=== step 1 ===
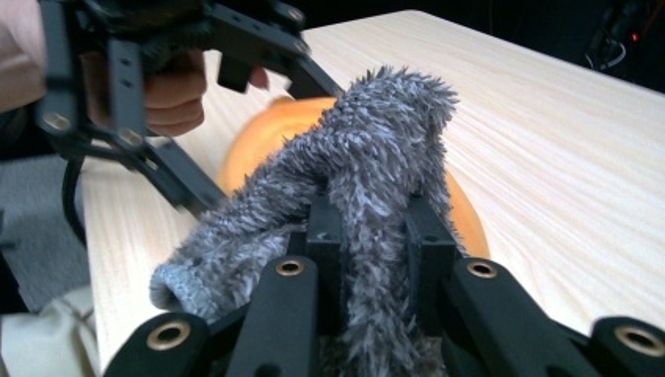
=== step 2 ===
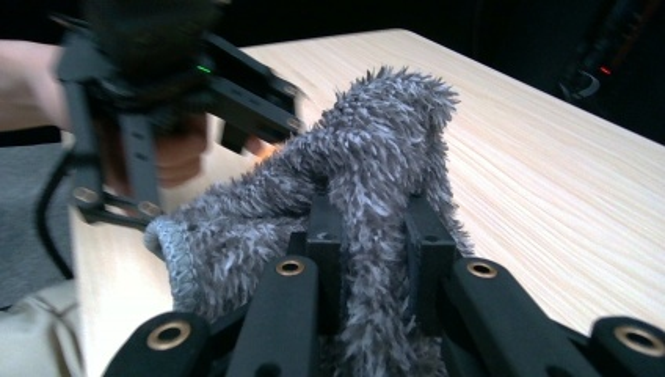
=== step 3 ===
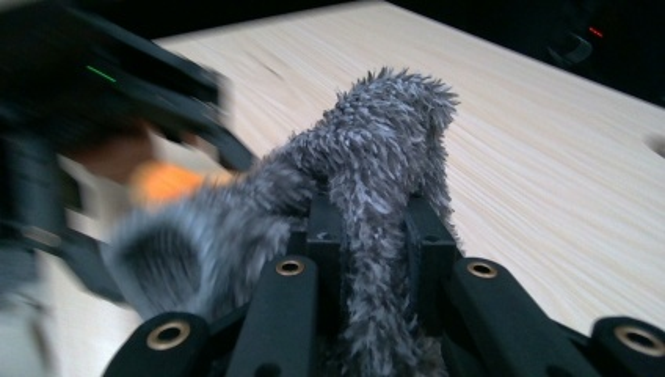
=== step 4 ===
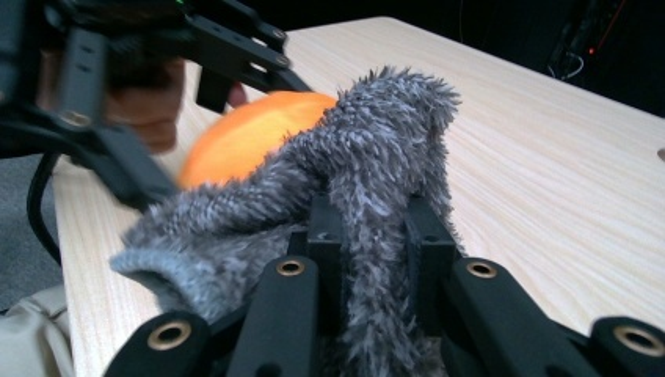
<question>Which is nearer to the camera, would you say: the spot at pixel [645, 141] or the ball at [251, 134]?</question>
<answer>The ball at [251, 134].</answer>
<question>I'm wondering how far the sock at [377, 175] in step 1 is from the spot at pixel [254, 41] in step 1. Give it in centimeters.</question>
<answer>11.5 cm.</answer>
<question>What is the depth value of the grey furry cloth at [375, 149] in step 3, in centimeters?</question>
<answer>8.7 cm.</answer>
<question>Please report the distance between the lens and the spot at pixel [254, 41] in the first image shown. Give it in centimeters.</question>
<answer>16.5 cm.</answer>
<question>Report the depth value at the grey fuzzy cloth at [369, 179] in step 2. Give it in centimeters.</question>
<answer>8.5 cm.</answer>
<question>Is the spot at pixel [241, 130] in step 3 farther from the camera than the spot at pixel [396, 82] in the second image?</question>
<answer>Yep.</answer>
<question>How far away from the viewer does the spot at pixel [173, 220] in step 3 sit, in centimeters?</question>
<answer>9.7 cm.</answer>
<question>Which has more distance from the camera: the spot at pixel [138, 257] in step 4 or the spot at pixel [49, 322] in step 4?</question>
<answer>The spot at pixel [49, 322] in step 4.</answer>
